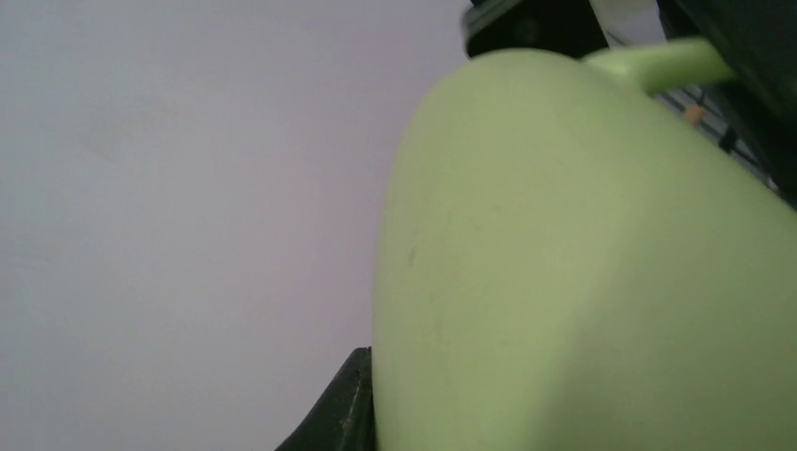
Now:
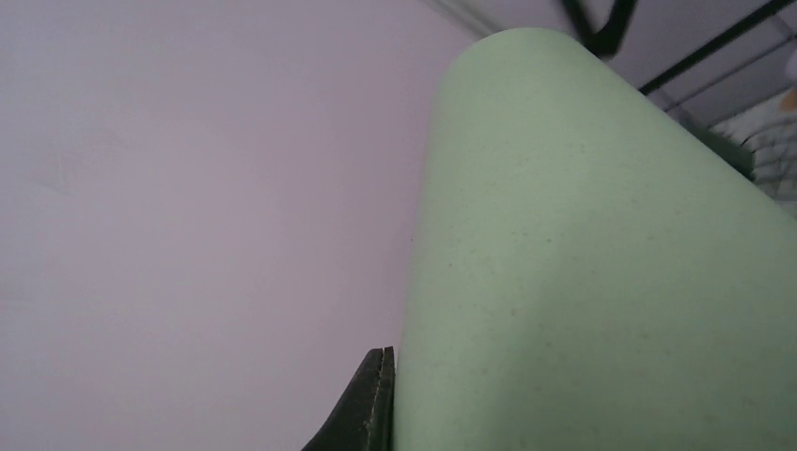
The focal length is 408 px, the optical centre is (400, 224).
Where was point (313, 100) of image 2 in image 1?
[372, 84]
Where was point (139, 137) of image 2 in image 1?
[187, 111]
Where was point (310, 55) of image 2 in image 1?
[375, 38]
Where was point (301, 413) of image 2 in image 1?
hidden
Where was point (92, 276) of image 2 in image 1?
[120, 250]
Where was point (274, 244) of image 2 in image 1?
[311, 238]
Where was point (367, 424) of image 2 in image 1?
on the gripper
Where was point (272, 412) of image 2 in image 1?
[283, 428]
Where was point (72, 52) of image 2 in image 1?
[137, 23]
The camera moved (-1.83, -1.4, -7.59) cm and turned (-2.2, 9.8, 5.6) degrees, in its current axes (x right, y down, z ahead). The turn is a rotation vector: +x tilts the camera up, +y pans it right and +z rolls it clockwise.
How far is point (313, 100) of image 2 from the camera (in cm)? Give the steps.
Same point in image 1: (372, 84)
Lens distortion: small
Corrected for the turn = (372, 84) rotated by (2.2, -9.8, -5.6) degrees = (284, 69)
Parallax in y = 69 - 100 = -31 px
Pixels from centre = 69 - 224 = -155 px
Depth = (focal length * move down - pixels from centre * move ahead) / parallax = (408 * (-1.4) - (-155) * (-7.59)) / (-31) = (-571.2 - 1176.45) / (-31) = -1747.65 / (-31) = 56.4 cm
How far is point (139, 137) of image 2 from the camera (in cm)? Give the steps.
Same point in image 1: (187, 111)
Lens distortion: small
Corrected for the turn = (187, 111) rotated by (2.2, -9.8, -5.6) degrees = (72, 107)
Parallax in x = 72 - 139 = -67 px
Pixels from centre = 72 - 400 = -328 px
Depth = (focal length * move right - pixels from centre * move ahead) / parallax = (408 * (-1.83) - (-328) * (-7.59)) / (-67) = (-746.64 - 2489.52) / (-67) = -3236.16 / (-67) = 48.3 cm
